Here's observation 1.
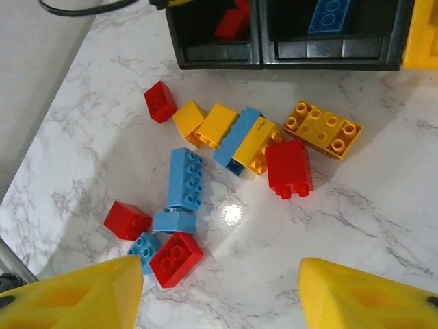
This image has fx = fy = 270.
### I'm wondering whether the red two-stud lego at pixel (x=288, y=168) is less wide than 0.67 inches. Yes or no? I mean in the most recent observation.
No.

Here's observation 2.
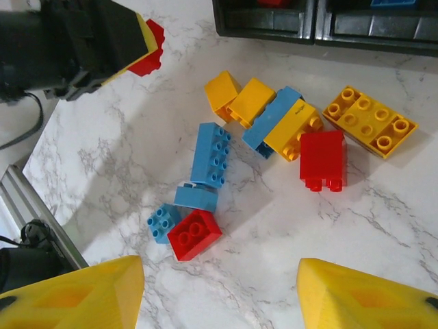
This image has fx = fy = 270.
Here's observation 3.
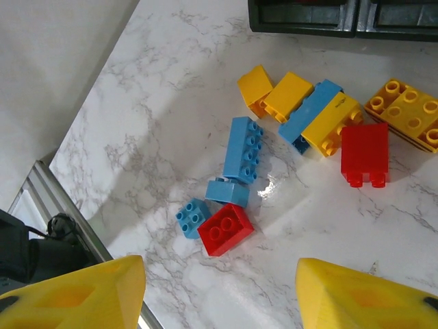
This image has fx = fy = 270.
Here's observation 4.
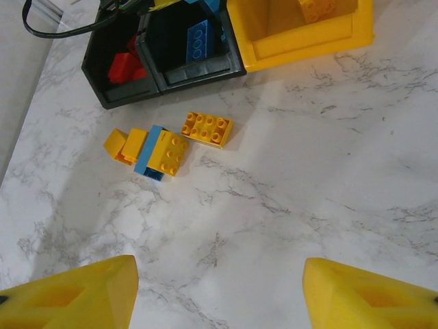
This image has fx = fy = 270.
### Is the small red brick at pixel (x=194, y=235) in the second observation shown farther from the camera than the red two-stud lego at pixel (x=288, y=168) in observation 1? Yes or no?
Yes.

